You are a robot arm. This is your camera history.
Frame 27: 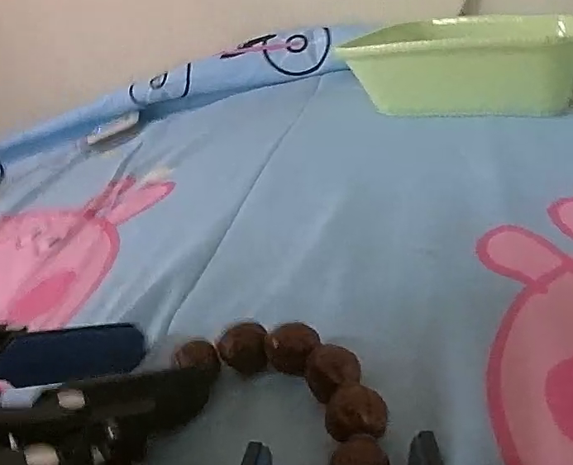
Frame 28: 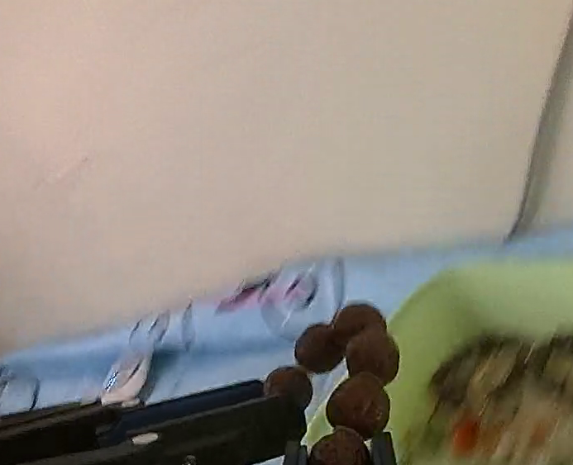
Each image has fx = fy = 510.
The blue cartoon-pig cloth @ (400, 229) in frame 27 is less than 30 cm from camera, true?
Yes
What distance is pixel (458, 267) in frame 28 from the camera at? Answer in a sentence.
The photo places pixel (458, 267) in frame 28 at a depth of 31 cm.
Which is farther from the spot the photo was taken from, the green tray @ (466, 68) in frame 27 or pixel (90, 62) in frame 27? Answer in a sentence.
Of the green tray @ (466, 68) in frame 27 and pixel (90, 62) in frame 27, the camera is farther from pixel (90, 62) in frame 27.
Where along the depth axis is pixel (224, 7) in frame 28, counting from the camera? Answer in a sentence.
Measured from the camera, pixel (224, 7) in frame 28 is 34 cm away.
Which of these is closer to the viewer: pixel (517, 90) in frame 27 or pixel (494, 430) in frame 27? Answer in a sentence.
Comparing pixel (517, 90) in frame 27 with pixel (494, 430) in frame 27, the nearer to the camera is pixel (494, 430) in frame 27.
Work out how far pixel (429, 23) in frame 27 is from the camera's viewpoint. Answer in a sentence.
The distance from the camera to pixel (429, 23) in frame 27 is 43 cm.
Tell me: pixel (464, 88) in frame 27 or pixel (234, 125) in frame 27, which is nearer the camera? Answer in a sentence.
When pixel (464, 88) in frame 27 and pixel (234, 125) in frame 27 are compared by distance to the camera, the closer is pixel (464, 88) in frame 27.
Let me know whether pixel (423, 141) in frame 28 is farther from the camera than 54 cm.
No
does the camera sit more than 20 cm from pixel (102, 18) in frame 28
Yes
